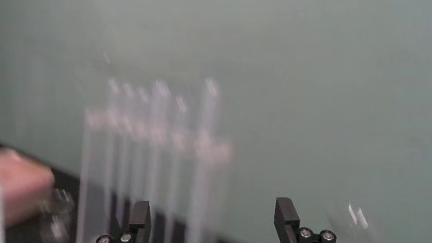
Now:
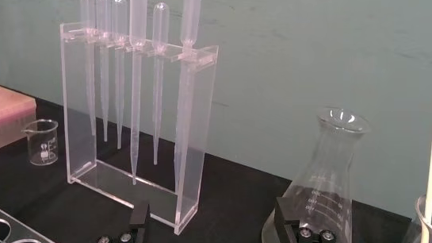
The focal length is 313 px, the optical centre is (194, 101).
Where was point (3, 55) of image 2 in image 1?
[23, 118]
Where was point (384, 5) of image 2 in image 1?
[390, 94]
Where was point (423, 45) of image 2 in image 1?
[431, 134]
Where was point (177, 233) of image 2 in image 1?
out of view
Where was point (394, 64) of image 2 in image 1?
[404, 150]
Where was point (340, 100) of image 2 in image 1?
[352, 183]
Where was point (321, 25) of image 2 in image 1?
[330, 109]
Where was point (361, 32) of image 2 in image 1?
[368, 118]
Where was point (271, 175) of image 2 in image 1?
out of view
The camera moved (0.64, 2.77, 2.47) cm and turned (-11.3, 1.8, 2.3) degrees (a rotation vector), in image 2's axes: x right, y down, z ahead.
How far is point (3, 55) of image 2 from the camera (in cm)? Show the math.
In image 1: (23, 118)
Lens distortion: small
Corrected for the turn = (23, 118) rotated by (11.3, -1.8, -2.3) degrees = (8, 63)
Disparity in y = 63 - 55 = 8 px, too small to triangulate
Depth ≈ 102.8 cm
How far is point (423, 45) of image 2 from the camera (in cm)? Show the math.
In image 1: (431, 134)
Lens distortion: small
Corrected for the turn = (431, 134) rotated by (11.3, -1.8, -2.3) degrees = (416, 63)
Disparity in y = 63 - 45 = 18 px
Pixels from centre = 63 - 101 = -38 px
Depth = (focal length × move down - pixels from centre × move ahead) / disparity = (313 × 2.77 - (-38) × 2.47) / 18 = (867.01 - (-93.86)) / 18 = 960.87 / 18 = 53.4 cm
